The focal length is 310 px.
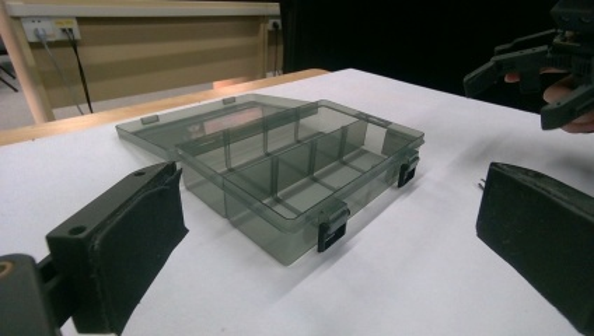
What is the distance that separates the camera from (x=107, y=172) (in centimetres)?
28.3

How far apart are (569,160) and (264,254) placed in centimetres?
39.6

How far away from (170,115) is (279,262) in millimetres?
273

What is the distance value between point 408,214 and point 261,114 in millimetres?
253

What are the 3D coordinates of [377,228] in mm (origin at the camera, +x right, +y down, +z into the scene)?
(63, 48, 239)

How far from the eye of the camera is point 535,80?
32.0 centimetres

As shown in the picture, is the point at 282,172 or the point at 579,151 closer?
the point at 282,172

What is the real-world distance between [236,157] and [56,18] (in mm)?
1432

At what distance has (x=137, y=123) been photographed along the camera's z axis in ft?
1.176

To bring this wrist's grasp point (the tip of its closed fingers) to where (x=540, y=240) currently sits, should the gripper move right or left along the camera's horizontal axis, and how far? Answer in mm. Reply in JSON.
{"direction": "right", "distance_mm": 49}

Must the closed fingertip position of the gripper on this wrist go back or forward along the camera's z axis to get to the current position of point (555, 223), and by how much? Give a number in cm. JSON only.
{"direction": "back", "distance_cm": 4.2}

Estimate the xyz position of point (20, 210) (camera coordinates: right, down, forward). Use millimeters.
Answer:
(-214, 33, 233)

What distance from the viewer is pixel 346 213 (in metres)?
0.208

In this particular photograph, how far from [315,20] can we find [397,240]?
1.071 m

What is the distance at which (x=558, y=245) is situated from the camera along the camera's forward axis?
0.226 feet

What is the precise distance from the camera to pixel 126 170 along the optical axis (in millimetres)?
290

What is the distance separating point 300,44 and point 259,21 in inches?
29.27

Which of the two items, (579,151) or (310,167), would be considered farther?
(579,151)

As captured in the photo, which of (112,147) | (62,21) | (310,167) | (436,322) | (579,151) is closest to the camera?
(436,322)

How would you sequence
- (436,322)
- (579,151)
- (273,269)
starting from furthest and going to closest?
(579,151) → (273,269) → (436,322)

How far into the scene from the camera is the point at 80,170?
0.286 m

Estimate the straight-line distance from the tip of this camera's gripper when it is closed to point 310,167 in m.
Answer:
0.178

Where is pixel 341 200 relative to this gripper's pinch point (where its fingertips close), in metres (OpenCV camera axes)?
(0.020, 0.020, 0.095)

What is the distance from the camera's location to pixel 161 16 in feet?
4.757

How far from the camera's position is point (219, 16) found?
164.1 centimetres

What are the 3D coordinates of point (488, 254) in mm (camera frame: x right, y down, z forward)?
(140, 63, 221)

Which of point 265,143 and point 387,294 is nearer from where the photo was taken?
point 387,294
